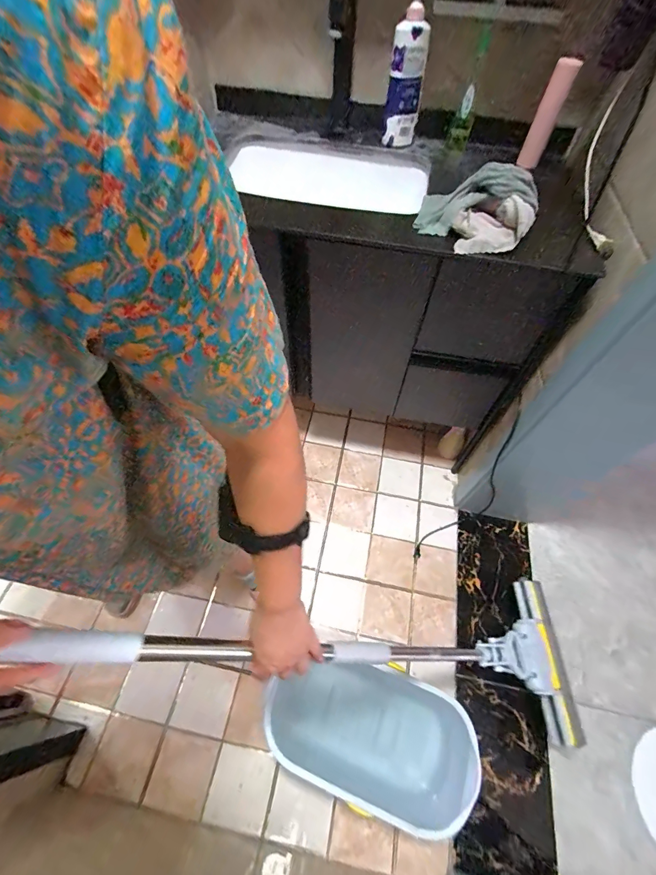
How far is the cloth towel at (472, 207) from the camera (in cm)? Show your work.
Endpoints: (419, 210), (538, 209)
Real size ≈ 22.6 cm
Apparent size = √((538 − 419)² + (210 − 209)²) = 119 px
Focal length ≈ 360 px
Distance = focal length × real size / apparent size = 360 × 22.6 / 119 = 68.4 cm
